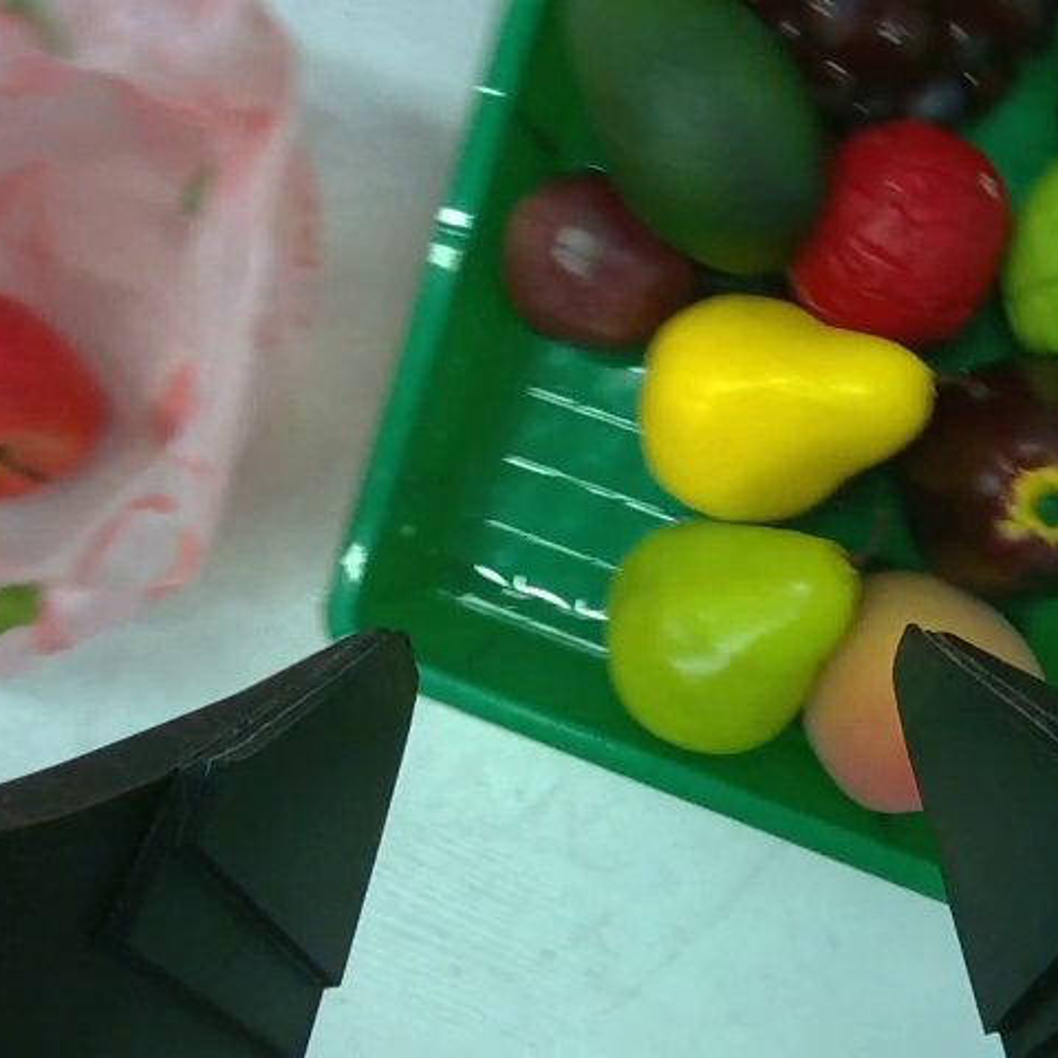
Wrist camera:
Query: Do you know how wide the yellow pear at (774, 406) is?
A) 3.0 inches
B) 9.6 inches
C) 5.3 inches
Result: A
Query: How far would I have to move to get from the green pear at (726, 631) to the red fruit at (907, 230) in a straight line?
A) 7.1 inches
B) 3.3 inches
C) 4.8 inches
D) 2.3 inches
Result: C
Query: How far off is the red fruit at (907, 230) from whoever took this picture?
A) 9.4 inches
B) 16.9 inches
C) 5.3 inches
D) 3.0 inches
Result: A
